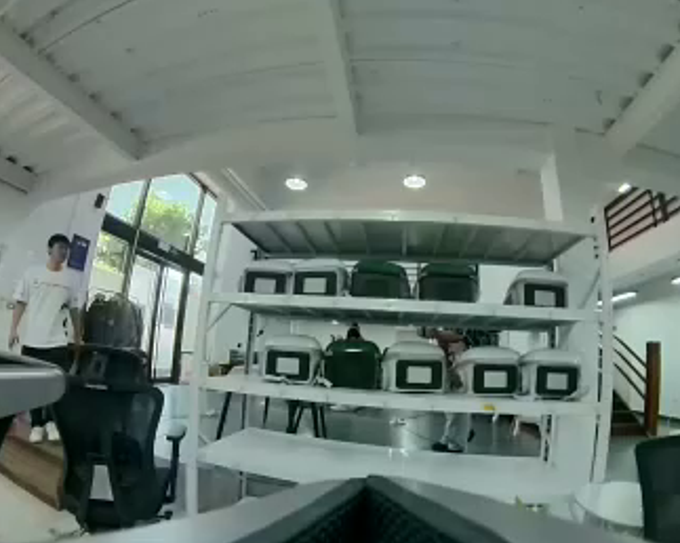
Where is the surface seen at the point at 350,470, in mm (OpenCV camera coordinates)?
(38, 942, 1318)

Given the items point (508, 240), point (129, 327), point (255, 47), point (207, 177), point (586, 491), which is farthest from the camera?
point (207, 177)

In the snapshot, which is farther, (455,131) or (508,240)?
(455,131)

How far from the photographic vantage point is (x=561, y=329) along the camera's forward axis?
1.629 m

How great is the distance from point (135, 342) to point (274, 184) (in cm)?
419.2

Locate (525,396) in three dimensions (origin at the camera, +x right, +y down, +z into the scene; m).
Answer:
(0.855, 0.561, 1.236)

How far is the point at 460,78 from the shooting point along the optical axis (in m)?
1.769

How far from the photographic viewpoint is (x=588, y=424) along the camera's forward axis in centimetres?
138.5

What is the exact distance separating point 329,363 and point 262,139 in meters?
1.768

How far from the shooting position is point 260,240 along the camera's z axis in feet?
6.424

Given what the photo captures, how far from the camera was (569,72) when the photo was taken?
4.883 ft

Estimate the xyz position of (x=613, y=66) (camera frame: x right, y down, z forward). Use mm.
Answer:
(1525, -1263, 1324)

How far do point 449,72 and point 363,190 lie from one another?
4728 mm

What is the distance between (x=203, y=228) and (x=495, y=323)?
260.97 inches

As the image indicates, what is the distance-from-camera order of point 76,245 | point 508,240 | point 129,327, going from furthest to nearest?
point 129,327
point 76,245
point 508,240

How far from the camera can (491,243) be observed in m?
1.589

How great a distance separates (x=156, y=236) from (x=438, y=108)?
5.425 metres

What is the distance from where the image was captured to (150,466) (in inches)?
45.38

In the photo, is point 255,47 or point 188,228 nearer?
point 255,47

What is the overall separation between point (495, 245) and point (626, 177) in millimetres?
1367

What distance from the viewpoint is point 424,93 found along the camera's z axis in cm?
193.8

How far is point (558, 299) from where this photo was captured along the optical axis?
54.95 inches

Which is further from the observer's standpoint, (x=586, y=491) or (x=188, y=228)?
(x=188, y=228)
